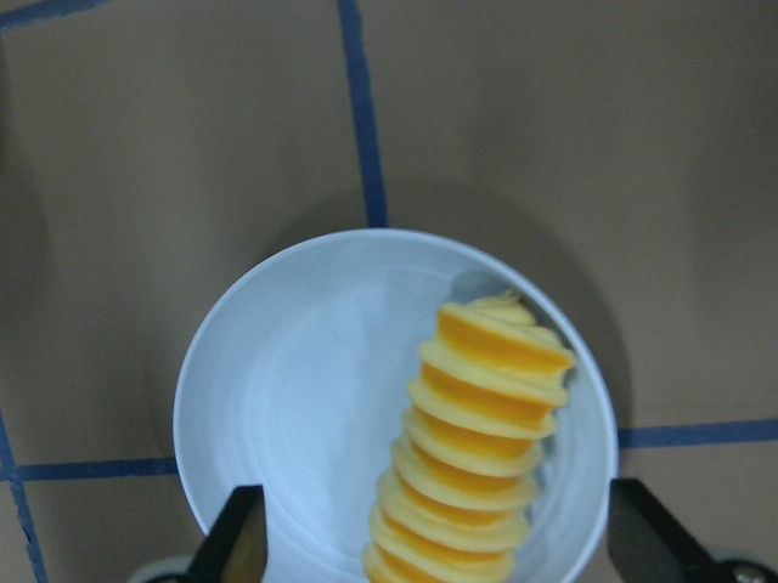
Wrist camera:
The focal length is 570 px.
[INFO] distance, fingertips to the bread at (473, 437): 65 mm
